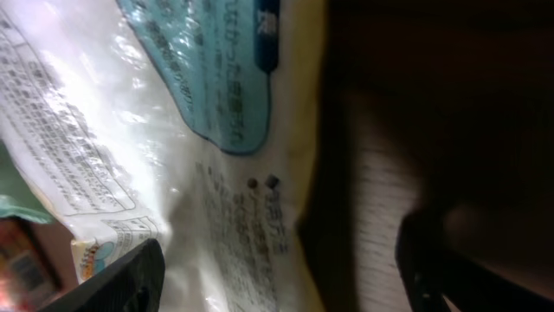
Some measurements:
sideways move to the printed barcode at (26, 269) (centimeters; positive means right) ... -18.2
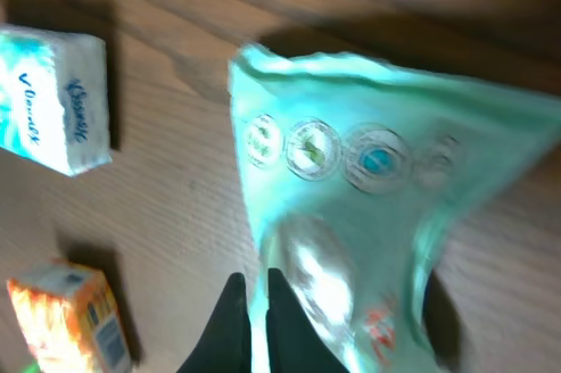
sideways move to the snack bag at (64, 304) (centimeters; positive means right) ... -8.8
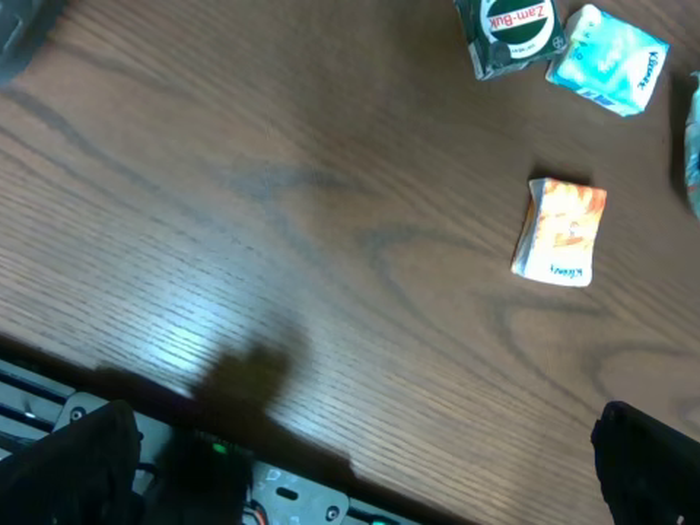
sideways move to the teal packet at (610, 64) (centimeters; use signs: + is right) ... 17.8
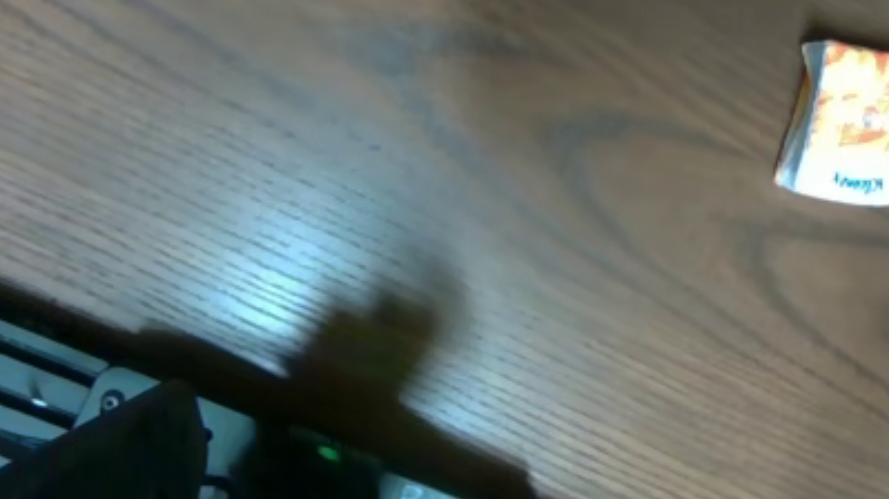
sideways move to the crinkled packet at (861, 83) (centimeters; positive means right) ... 14.7
